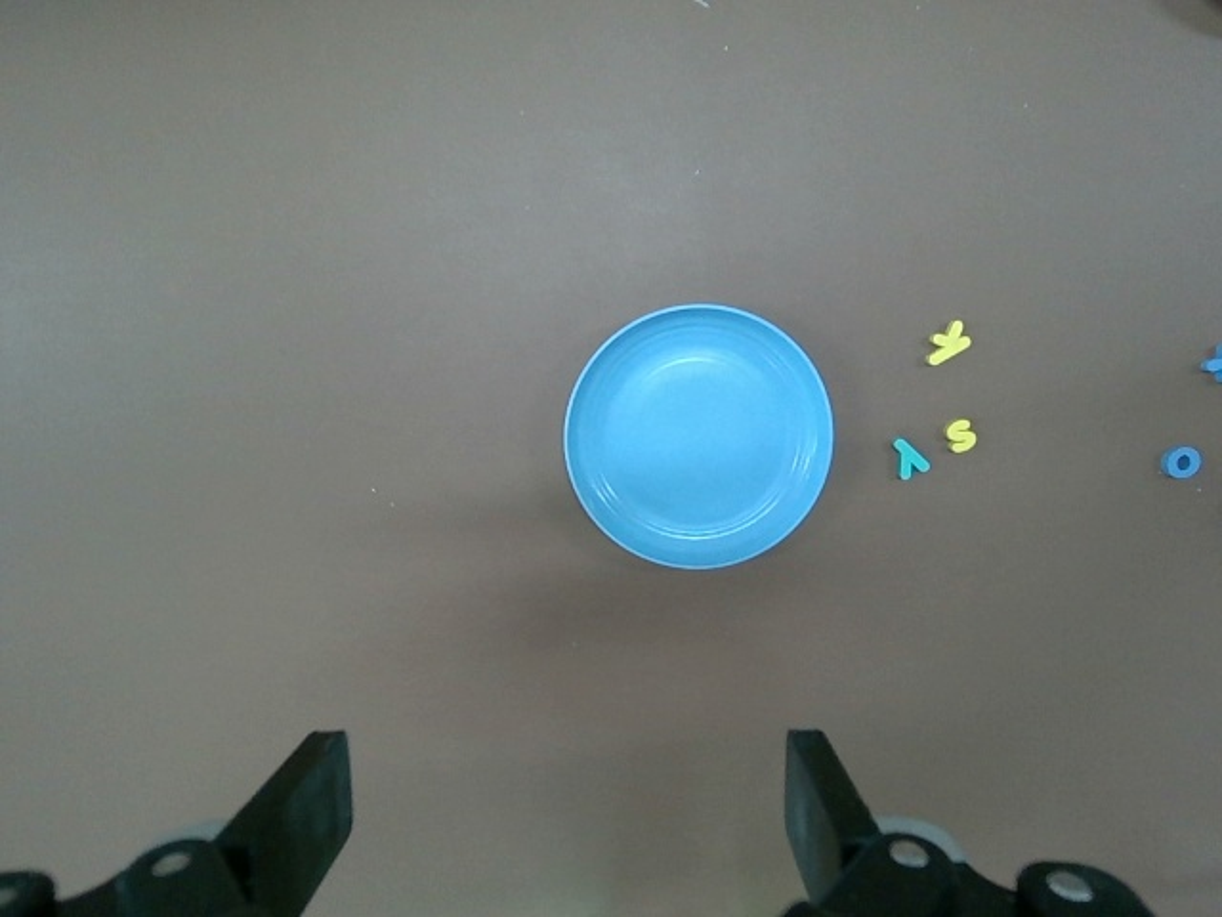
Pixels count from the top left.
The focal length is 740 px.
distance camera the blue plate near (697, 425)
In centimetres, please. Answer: Roughly 56.1 cm.
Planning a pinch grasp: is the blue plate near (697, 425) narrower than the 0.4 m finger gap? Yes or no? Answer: yes
